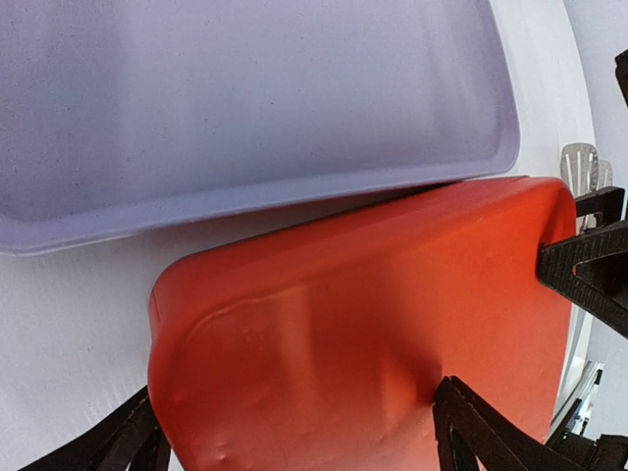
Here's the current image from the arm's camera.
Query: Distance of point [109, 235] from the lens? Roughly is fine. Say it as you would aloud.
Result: ten centimetres
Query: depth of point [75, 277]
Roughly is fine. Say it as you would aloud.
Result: ten centimetres
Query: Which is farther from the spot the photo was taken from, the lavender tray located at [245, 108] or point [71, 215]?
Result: the lavender tray located at [245, 108]
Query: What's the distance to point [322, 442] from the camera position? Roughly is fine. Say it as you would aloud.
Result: eight centimetres
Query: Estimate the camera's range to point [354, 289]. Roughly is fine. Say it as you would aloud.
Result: eight centimetres
